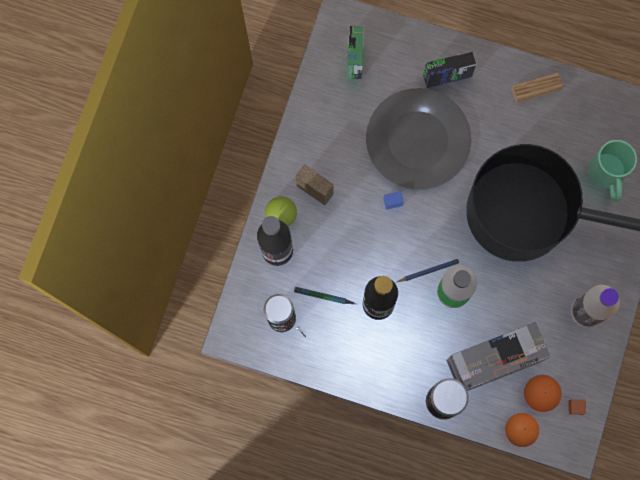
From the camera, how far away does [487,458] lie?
2.701 meters

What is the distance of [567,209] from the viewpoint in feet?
7.173

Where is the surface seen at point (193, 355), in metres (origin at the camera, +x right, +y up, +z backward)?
(-0.302, -0.276, -2.757)

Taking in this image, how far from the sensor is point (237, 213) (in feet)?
9.266

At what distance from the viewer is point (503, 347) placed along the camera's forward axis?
80.32 inches

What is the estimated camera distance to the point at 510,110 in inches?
87.94

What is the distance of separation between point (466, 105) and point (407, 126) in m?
0.123

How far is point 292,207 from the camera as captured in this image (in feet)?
7.063

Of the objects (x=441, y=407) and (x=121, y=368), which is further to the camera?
(x=121, y=368)

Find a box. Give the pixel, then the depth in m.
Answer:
(355, 52), 2.185 m

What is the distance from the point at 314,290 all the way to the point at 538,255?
16.54 inches

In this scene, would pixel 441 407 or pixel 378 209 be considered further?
pixel 378 209

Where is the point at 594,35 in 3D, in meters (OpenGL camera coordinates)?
(0.690, 0.514, -2.903)

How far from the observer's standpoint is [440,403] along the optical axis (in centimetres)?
200.3

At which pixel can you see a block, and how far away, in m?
(537, 87), 2.219 m

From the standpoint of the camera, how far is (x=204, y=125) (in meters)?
2.548

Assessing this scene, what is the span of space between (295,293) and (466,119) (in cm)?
46.8

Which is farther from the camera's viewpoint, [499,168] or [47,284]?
[499,168]

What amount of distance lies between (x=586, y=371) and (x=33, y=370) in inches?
52.40
